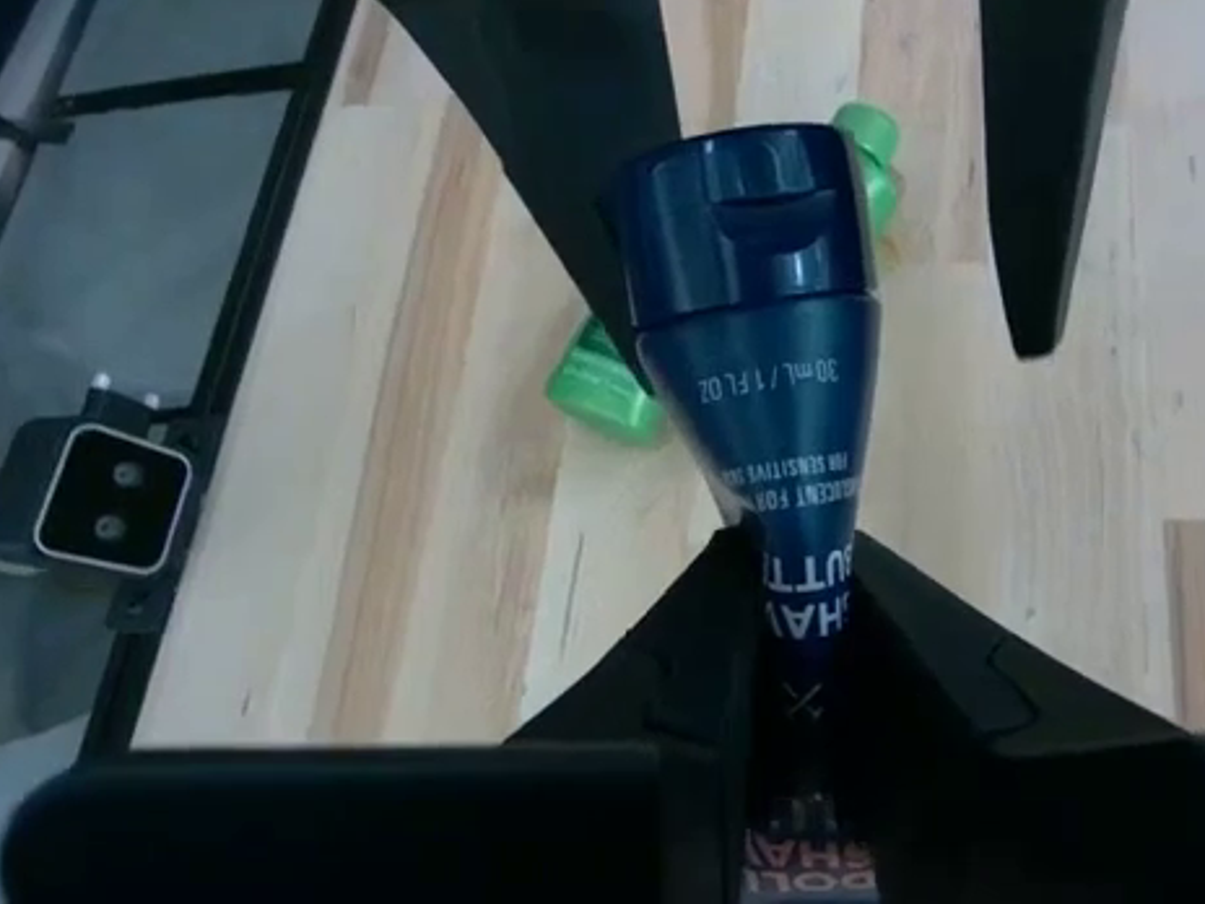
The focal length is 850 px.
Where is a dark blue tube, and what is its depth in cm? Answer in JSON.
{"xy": [738, 203], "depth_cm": 8.3}
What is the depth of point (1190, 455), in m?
0.226
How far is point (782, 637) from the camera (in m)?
0.086
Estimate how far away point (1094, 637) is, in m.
0.217
